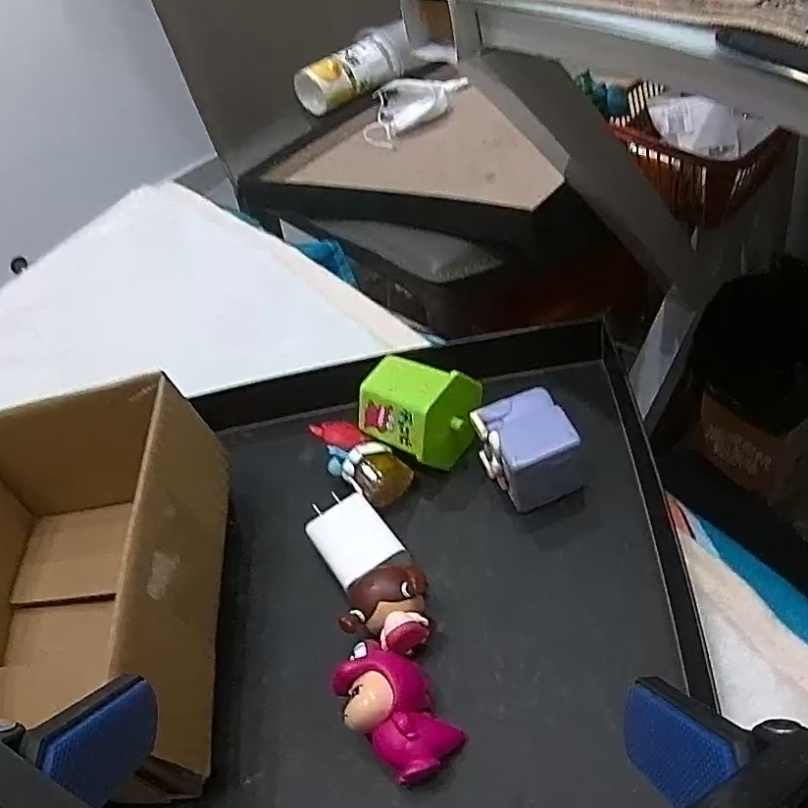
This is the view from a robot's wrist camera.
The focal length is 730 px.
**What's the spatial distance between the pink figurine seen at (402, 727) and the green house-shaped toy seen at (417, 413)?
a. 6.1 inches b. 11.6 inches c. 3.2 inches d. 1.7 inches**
a. 6.1 inches

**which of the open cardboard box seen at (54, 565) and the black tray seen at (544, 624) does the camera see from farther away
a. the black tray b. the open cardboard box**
b. the open cardboard box

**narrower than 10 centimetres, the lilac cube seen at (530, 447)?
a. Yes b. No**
a. Yes

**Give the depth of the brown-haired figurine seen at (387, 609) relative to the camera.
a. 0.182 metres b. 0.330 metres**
b. 0.330 metres

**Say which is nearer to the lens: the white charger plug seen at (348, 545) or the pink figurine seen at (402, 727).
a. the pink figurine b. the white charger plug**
a. the pink figurine

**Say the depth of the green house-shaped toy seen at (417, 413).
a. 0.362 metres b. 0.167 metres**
a. 0.362 metres

